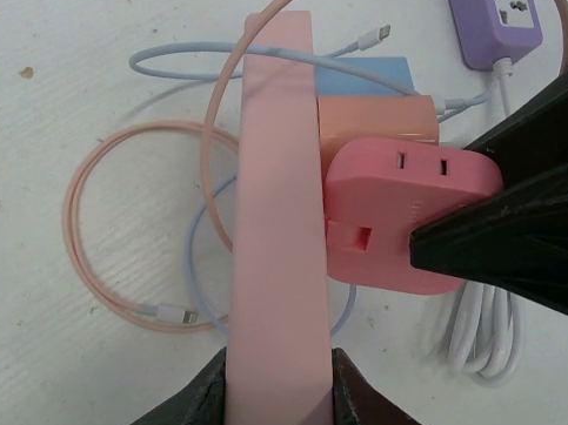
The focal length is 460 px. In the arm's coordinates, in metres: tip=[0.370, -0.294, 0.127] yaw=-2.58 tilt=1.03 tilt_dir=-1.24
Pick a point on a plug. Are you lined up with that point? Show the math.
Plug: at (398, 215)
Going straight down, the gripper lands at: (285, 352)
Offset right in the image ≈ 0.029 m
Offset up in the image ≈ 0.042 m
Image right, in the arm's axes = (cos(yaw), sin(yaw)) = (cos(-2.58), sin(-2.58)) = (-0.846, -0.533)
Image up, in the arm's axes = (-sin(yaw), cos(yaw)) = (0.533, -0.846)
Move = offset right · image right + offset up · image up = 0.029 · (-0.846, -0.533) + 0.042 · (0.533, -0.846) = (-0.002, -0.051) m
New position = tip + move = (0.370, -0.294) + (-0.002, -0.051) = (0.368, -0.345) m
Distance to move = √((-0.002)² + (-0.051)²) = 0.051 m
Lined up (within 0.02 m)? 0.051 ≥ 0.02, so no
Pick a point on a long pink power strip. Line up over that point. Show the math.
Long pink power strip: at (276, 227)
Going straight down, the gripper lands at: (285, 352)
Offset right in the image ≈ -0.010 m
Offset up in the image ≈ 0.036 m
Image right, in the arm's axes = (cos(yaw), sin(yaw)) = (cos(-2.58), sin(-2.58)) = (-0.846, -0.533)
Image up, in the arm's axes = (-sin(yaw), cos(yaw)) = (0.533, -0.846)
Move = offset right · image right + offset up · image up = -0.010 · (-0.846, -0.533) + 0.036 · (0.533, -0.846) = (0.028, -0.025) m
New position = tip + move = (0.370, -0.294) + (0.028, -0.025) = (0.398, -0.319) m
Distance to move = √(0.028² + (-0.025)²) = 0.038 m
Lined up to begin with (within 0.02 m)? 0.038 ≥ 0.02, so no
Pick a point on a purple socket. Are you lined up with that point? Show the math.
Purple socket: at (496, 21)
Going straight down, the gripper lands at: (285, 352)
Offset right in the image ≈ 0.179 m
Offset up in the image ≈ 0.226 m
Image right, in the arm's axes = (cos(yaw), sin(yaw)) = (cos(-2.58), sin(-2.58)) = (-0.846, -0.533)
Image up, in the arm's axes = (-sin(yaw), cos(yaw)) = (0.533, -0.846)
Move = offset right · image right + offset up · image up = 0.179 · (-0.846, -0.533) + 0.226 · (0.533, -0.846) = (-0.031, -0.287) m
New position = tip + move = (0.370, -0.294) + (-0.031, -0.287) = (0.339, -0.581) m
Distance to move = √((-0.031)² + (-0.287)²) = 0.289 m
Lined up (within 0.02 m)? 0.289 ≥ 0.02, so no
